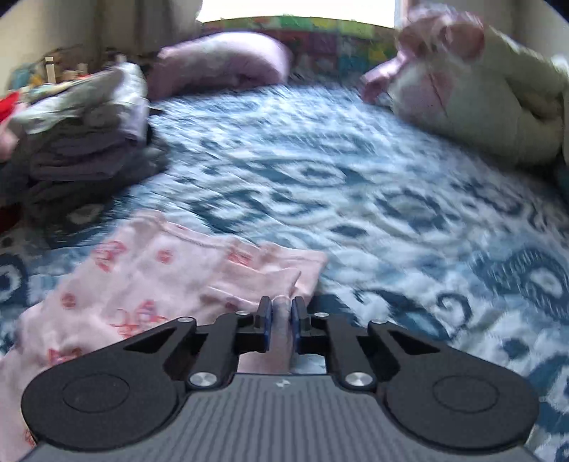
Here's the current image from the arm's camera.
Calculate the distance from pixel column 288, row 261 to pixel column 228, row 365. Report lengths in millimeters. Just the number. 144
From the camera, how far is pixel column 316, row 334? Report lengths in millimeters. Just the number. 91
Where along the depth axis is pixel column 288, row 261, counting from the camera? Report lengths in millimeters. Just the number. 205
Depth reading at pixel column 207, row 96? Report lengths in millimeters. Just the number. 867
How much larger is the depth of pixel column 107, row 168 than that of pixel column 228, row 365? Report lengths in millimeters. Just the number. 219
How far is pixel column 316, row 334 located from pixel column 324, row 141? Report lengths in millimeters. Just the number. 441
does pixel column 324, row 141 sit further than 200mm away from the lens yes
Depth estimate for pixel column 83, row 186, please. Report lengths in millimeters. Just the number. 280
